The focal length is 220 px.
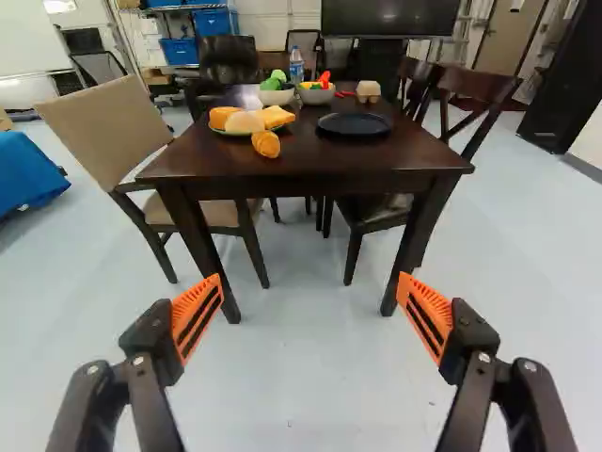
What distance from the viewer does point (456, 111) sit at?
3.688m

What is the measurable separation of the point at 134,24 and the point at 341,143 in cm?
408.9

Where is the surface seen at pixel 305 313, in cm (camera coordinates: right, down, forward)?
(-2.1, 36.4, 105.0)

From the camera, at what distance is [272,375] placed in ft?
2.832

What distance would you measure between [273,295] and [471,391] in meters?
1.087

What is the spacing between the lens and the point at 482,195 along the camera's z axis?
178.1 centimetres

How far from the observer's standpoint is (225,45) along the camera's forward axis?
257.5 cm

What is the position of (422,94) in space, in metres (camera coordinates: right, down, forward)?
(0.508, -0.632, 0.995)

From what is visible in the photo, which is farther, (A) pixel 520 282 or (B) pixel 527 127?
(B) pixel 527 127

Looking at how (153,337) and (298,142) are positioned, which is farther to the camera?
(298,142)

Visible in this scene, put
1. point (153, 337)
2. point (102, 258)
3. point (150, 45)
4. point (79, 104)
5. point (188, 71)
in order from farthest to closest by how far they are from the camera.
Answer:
point (188, 71)
point (150, 45)
point (102, 258)
point (79, 104)
point (153, 337)

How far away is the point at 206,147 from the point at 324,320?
2.718 feet

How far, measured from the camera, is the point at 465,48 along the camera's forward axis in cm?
362.2

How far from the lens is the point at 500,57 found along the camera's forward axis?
3.522 metres

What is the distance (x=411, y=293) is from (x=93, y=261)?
179.7 centimetres

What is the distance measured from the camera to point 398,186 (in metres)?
0.570

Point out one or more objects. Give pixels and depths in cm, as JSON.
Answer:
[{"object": "loaded plate", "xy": [236, 132], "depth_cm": 66.2}, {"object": "bottle", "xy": [296, 69], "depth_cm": 100.4}, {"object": "tan chair", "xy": [104, 123], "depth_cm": 72.2}, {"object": "dark plate", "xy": [355, 125], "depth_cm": 76.3}, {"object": "dark chair", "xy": [475, 84], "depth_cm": 76.6}]

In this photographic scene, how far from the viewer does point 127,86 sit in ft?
2.635
